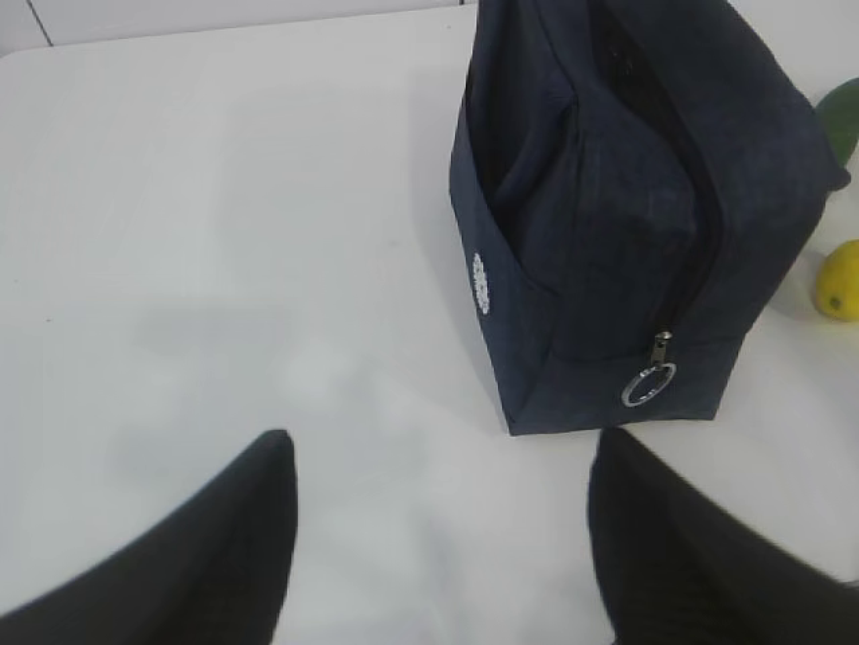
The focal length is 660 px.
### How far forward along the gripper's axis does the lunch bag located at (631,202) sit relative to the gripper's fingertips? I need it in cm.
approx. 14.3 cm

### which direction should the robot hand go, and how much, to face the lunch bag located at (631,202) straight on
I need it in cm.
right: 7.2 cm, then up: 1.9 cm

